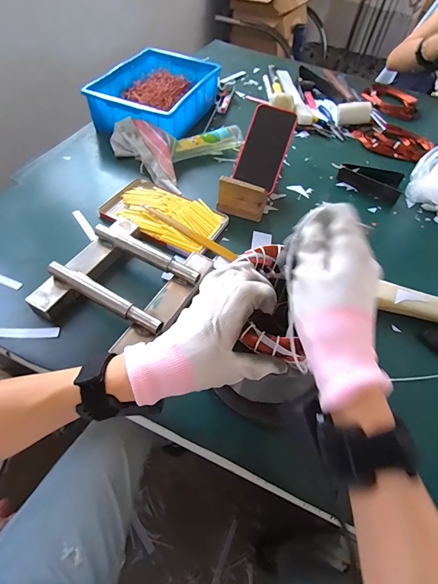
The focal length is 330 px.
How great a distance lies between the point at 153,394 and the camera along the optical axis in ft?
0.932

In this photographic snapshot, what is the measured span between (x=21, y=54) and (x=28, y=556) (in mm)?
1281

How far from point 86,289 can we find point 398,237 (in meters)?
0.627

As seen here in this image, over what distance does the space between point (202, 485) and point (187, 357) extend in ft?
2.852

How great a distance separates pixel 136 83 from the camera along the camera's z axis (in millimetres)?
753

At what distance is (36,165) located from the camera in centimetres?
63.1

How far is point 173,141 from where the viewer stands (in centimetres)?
64.7

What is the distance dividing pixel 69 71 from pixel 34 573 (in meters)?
1.419

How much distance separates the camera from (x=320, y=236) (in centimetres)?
25.2

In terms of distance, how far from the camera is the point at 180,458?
998 mm

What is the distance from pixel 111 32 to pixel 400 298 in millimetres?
1377

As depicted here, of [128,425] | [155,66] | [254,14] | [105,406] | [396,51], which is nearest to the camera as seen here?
[105,406]

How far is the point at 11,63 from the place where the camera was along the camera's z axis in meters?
1.026

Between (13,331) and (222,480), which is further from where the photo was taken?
(222,480)

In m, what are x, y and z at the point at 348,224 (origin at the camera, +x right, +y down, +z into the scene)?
(0.093, -0.048, 0.237)

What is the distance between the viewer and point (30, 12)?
962 millimetres

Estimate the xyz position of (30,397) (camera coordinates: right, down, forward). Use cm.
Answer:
(-15.9, 8.9, 28.0)

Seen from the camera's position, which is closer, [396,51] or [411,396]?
[411,396]

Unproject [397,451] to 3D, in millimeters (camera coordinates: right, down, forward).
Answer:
(99, 88, 183)

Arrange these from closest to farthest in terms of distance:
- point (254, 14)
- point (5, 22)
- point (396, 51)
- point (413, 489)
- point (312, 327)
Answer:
point (413, 489) < point (312, 327) < point (5, 22) < point (396, 51) < point (254, 14)

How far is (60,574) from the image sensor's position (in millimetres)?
429

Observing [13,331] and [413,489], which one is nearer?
[413,489]

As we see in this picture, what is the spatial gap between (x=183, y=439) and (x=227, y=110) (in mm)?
765
